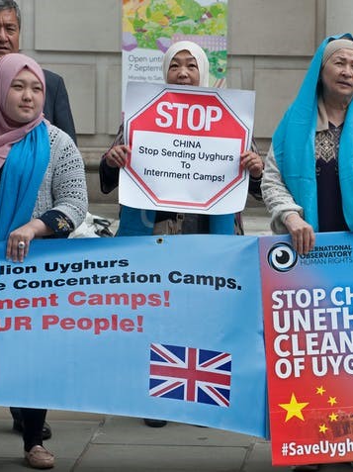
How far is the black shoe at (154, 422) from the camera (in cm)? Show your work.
Opposite edges: (143, 421), (167, 423)
Actual size across the view ≈ 11.5 cm
Apparent size = √((167 - 143)² + (423 - 421)²) = 24 px
Focal length ≈ 1280 px
Distance from the camera = focal length · actual size / apparent size = 1280 · 11.5 / 24 = 613.3 cm
